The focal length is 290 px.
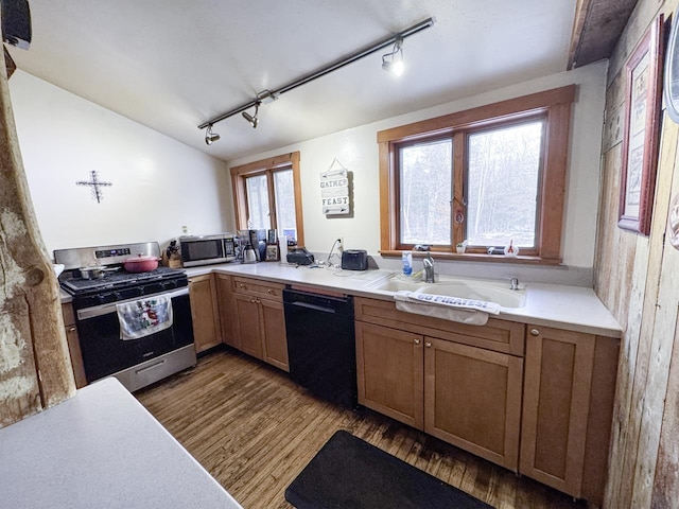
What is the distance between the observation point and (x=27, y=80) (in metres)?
2.19

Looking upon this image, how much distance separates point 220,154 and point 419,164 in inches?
92.2

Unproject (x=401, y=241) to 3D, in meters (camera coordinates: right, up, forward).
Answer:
(0.51, 0.11, 2.34)

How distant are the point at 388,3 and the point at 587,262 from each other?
169cm

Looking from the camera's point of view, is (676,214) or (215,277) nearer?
(676,214)

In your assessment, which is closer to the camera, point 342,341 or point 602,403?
point 602,403

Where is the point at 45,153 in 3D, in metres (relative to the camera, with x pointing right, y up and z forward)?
(-2.35, 0.81, 2.29)

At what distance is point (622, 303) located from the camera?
1126 mm

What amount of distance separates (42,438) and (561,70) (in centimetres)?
244

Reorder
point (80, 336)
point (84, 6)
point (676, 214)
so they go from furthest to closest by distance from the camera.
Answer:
point (80, 336) > point (84, 6) > point (676, 214)

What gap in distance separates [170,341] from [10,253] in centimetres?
215

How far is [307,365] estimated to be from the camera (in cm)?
210

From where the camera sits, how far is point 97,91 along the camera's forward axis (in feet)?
7.68

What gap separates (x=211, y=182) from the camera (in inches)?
134

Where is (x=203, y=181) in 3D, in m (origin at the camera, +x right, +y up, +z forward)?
(-1.58, 0.84, 3.32)

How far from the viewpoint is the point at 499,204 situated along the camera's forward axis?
1.89m

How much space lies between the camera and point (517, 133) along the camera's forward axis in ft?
5.84

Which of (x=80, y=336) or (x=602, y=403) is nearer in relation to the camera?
(x=602, y=403)

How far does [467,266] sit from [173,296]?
2.35m

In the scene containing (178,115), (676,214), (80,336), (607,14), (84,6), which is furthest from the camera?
(178,115)

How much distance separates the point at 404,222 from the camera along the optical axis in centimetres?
232

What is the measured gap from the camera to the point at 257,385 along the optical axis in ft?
7.58

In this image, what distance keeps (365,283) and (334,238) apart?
33.2 inches
